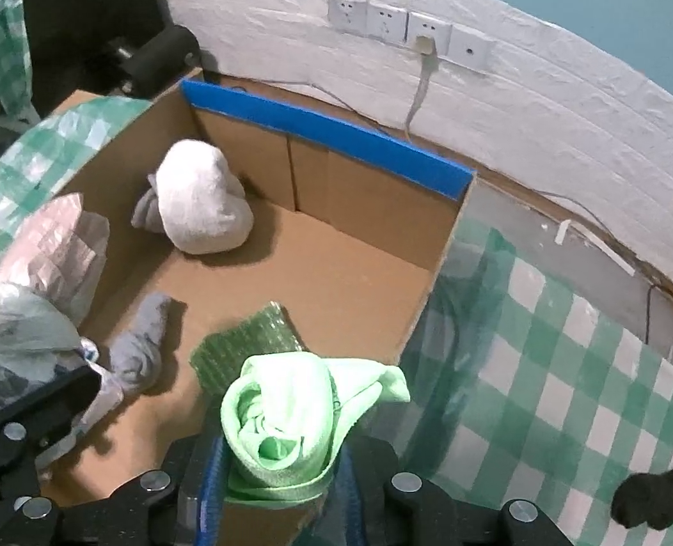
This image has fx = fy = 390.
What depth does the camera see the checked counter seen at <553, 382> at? 10.3 inches
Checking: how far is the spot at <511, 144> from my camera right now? 30.1 inches
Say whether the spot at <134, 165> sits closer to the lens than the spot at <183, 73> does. Yes
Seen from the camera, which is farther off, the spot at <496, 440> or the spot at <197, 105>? The spot at <197, 105>
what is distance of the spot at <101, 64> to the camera 30.9 inches
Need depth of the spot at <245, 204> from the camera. 11.7 inches
